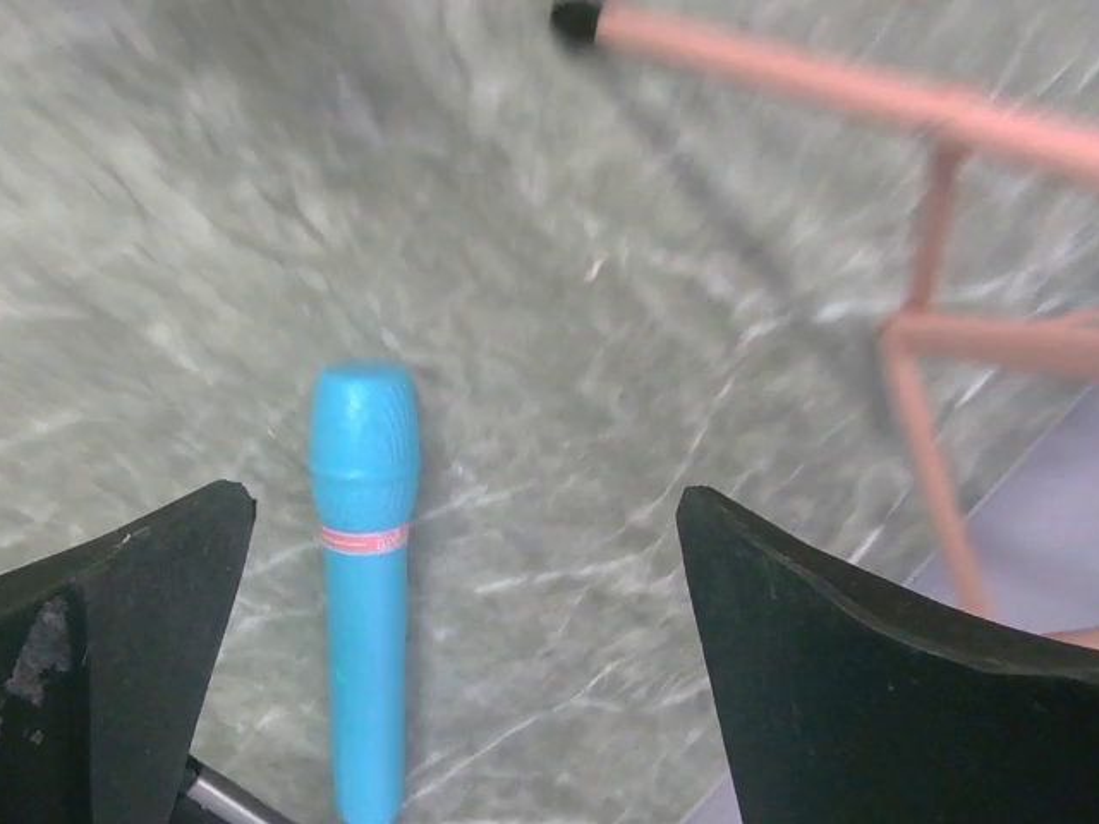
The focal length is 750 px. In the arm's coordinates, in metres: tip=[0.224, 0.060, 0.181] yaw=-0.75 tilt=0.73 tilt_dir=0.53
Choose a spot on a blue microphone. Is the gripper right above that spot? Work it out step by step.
Blue microphone: at (364, 407)
Going straight down, the gripper lands at: (384, 394)
Error right in the image ≈ -0.007 m
Error up in the image ≈ -0.005 m
Image right, in the arm's axes = (cos(yaw), sin(yaw)) = (cos(-0.75), sin(-0.75)) = (0.732, -0.682)
Image up, in the arm's axes = (-sin(yaw), cos(yaw)) = (0.682, 0.732)
Move = error right × image right + error up × image up = -0.007 × (0.732, -0.682) + (-0.005) × (0.682, 0.732) = (-0.009, 0.001) m
Target = tip + move = (0.224, 0.060) + (-0.009, 0.001) = (0.215, 0.061) m
Length of the move = √((-0.009)² + 0.001²) = 0.009 m
Lined up (within 0.02 m)? 0.009 < 0.02, so yes
